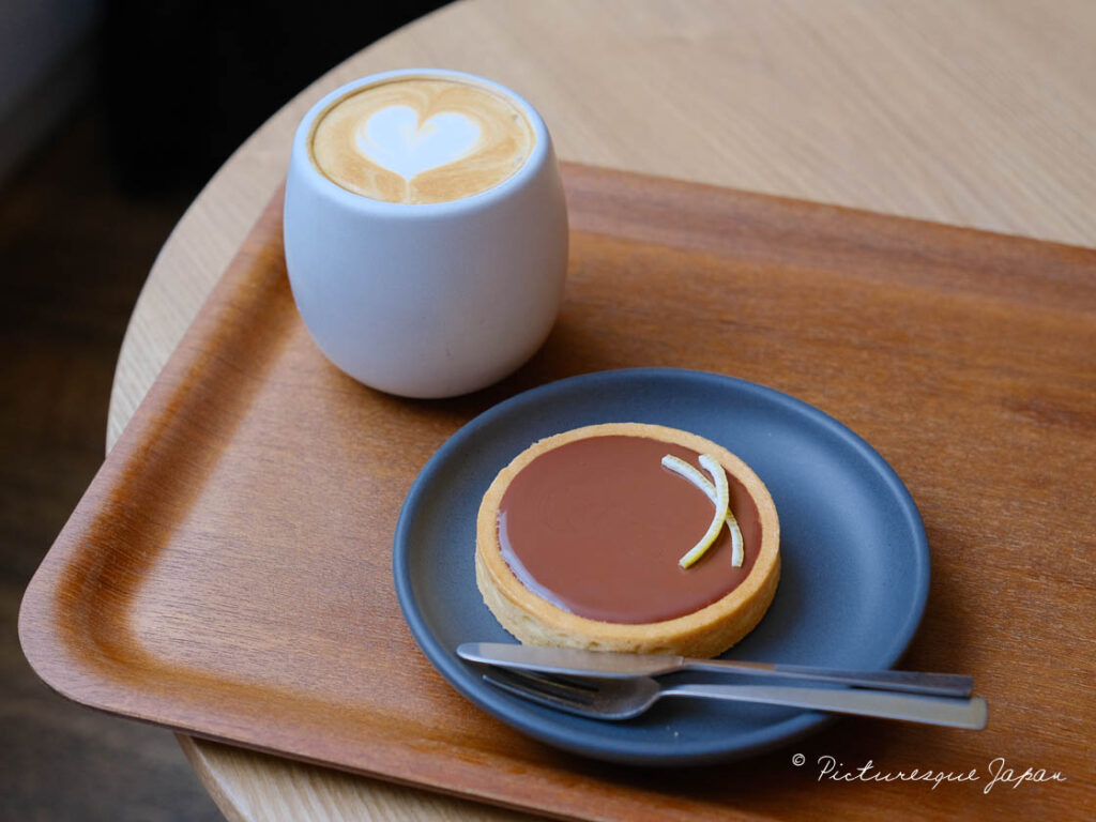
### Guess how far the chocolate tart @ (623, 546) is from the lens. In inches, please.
20.3 in from the camera.

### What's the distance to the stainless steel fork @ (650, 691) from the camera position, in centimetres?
Estimated at 48.9 cm.

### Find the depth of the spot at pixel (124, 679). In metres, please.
I'd say 0.505 m.

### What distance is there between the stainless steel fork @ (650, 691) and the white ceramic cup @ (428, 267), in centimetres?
Just about 16.0 cm.

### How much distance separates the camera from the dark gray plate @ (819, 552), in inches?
Roughly 21.4 in from the viewpoint.

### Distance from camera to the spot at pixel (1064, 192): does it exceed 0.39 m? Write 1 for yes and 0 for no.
1

